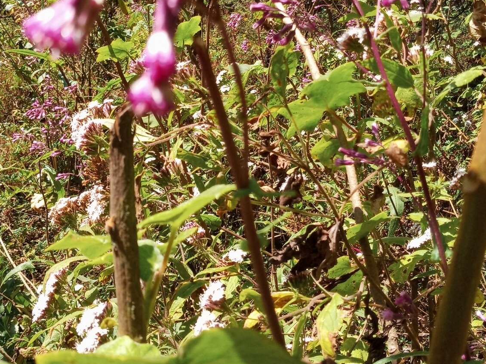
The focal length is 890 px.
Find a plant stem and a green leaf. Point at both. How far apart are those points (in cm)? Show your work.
Plant stem: pixel (242, 188), depth ≈ 76.0 cm
Green leaf: pixel (188, 207), depth ≈ 74.5 cm
Offset in the image plane ≈ 4.8 cm
Depth offset = 76.0 - 74.5 = 1.5 cm
Straight-line distance = √(offset in the image plane² + depth offset²) = √(4.8² + 1.5²) = 5.0 cm
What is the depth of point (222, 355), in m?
0.68
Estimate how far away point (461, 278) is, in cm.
68.8
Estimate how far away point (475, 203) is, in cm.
68.5
